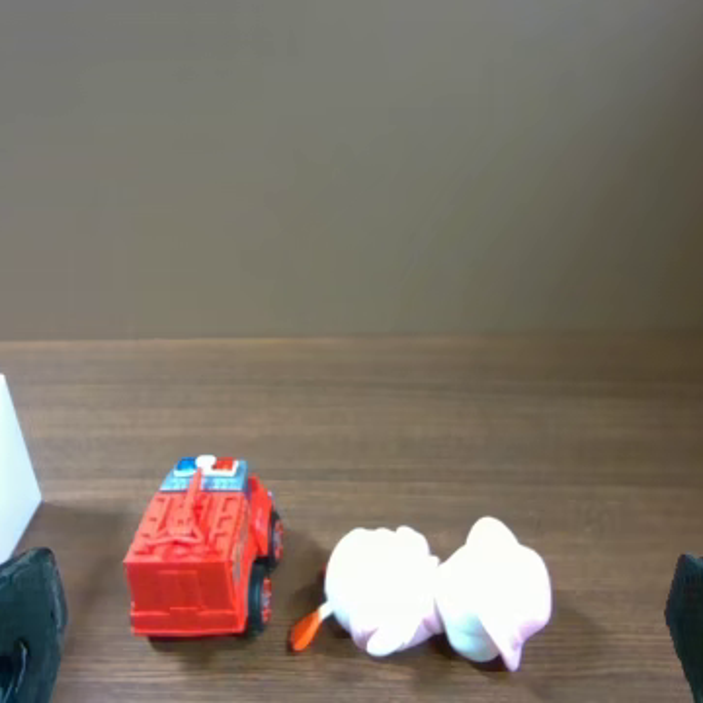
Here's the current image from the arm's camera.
1. To stack the red toy fire truck on top of the pale pink plush toy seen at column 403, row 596, which way across the picture must the red toy fire truck be moved, left or right?
a) right b) left
a
2. For a person standing opposite the camera and facing it, which side of the pale pink plush toy is the red toy fire truck on from their point of view, left or right?
a) left b) right
b
